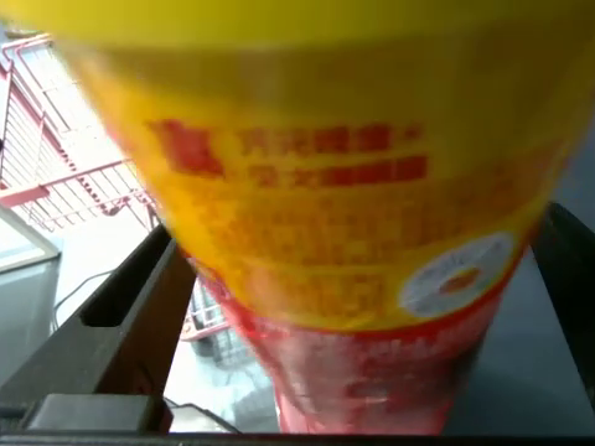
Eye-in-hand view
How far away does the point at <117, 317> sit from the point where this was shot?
Roughly 8.6 cm from the viewpoint.
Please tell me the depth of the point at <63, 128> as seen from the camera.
The point at <63, 128> sits about 98.6 cm away.
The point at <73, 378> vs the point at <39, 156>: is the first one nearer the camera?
Yes.
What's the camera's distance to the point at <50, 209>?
Close to 74.9 cm.
